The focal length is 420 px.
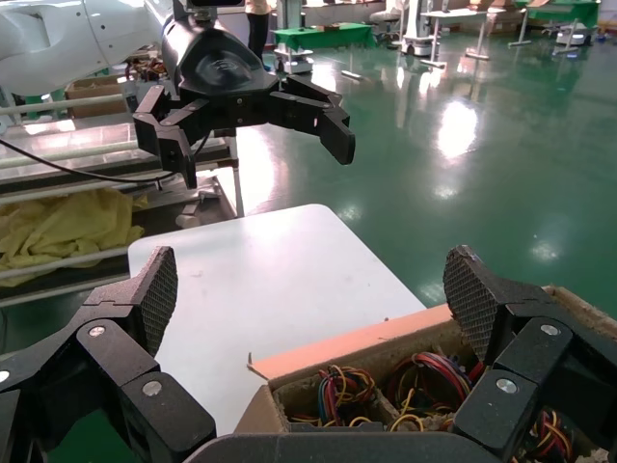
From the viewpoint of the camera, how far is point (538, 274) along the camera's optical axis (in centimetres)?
237.9

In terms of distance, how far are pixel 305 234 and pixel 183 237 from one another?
1.103 ft

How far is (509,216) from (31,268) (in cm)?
277.2

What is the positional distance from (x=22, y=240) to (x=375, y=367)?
144.6 centimetres

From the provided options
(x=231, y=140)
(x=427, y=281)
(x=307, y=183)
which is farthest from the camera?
(x=307, y=183)

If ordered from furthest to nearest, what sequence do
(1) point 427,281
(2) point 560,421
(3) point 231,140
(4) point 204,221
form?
(1) point 427,281 → (4) point 204,221 → (3) point 231,140 → (2) point 560,421

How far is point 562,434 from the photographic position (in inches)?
15.12

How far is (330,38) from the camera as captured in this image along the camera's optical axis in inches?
249.23

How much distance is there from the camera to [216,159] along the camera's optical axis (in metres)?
1.485

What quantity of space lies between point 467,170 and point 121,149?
9.443 ft

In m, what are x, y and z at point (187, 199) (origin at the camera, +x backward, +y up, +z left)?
(-2.063, 0.161, 0.605)

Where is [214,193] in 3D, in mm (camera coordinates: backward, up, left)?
(-2063, 189, 469)

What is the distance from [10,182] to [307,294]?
1.057 meters

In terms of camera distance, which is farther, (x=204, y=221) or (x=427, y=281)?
(x=427, y=281)

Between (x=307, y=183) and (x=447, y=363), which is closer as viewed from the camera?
(x=447, y=363)

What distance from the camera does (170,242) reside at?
44.35 inches

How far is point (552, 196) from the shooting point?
3.122 m

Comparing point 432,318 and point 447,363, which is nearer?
point 447,363

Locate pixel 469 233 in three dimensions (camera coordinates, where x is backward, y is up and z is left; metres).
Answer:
(-2.735, -0.015, -1.019)

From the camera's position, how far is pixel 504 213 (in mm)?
2941

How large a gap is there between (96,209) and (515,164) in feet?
10.723

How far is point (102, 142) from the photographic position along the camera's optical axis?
1.576m

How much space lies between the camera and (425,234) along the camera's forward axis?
2738mm
